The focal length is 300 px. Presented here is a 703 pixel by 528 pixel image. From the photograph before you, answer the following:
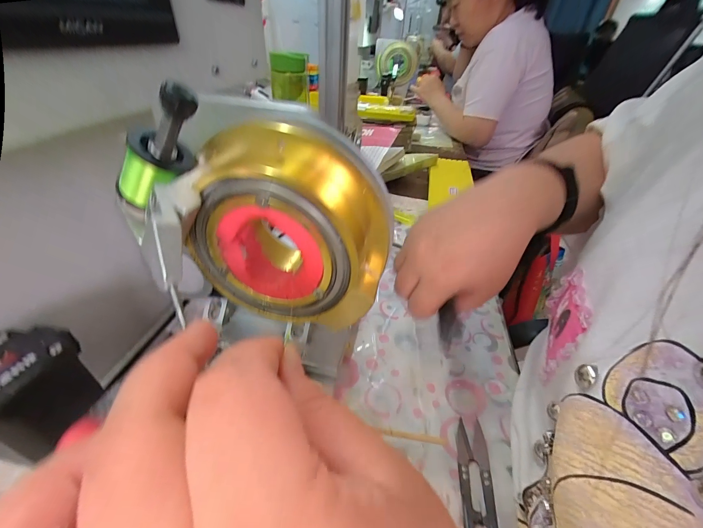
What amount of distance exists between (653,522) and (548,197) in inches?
7.75

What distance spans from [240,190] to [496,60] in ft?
2.82

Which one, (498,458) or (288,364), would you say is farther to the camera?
(498,458)

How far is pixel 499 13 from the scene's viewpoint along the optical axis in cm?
77.2

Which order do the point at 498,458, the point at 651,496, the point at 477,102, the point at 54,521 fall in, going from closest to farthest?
1. the point at 54,521
2. the point at 651,496
3. the point at 498,458
4. the point at 477,102

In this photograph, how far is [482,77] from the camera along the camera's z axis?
756 millimetres

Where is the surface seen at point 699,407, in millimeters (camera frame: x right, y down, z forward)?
(146, 60, 127)

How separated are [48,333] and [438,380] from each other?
0.888ft

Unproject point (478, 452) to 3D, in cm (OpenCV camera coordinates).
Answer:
(9.6, 14.2, 22.8)

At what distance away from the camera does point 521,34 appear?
0.72m

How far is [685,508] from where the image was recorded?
0.385ft

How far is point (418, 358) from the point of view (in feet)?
0.95

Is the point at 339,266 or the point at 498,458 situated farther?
the point at 498,458

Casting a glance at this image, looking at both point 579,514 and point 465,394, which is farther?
point 465,394

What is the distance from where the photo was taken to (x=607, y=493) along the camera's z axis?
0.13 metres

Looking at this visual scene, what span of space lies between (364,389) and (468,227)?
0.524ft

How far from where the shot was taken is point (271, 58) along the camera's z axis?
54.5 centimetres

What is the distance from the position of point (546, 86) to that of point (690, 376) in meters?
0.92

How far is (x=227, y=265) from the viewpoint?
172 mm

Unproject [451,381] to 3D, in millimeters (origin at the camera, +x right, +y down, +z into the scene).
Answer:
(90, 105, 272)

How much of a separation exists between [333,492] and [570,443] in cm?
15.1

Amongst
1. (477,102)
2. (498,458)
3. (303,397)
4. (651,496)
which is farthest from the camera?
(477,102)

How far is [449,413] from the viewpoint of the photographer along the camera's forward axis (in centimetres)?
25.1
